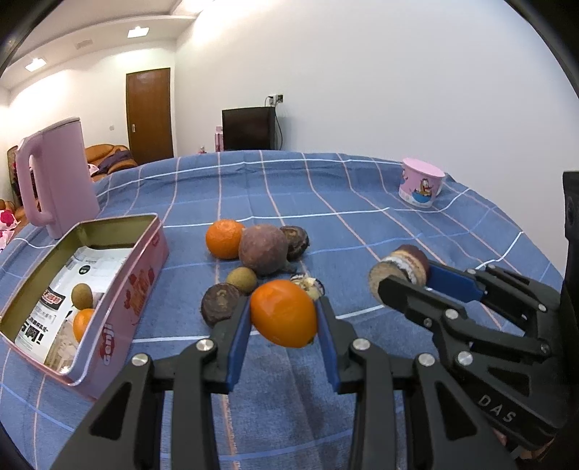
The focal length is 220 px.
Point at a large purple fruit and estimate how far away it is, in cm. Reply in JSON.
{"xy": [264, 243], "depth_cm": 18.8}
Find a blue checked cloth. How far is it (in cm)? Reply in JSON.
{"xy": [282, 418], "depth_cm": 10.4}
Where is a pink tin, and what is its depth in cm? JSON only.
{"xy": [421, 183], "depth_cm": 37.5}
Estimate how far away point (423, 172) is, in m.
0.359
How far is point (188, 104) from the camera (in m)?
2.773
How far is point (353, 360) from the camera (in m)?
0.073
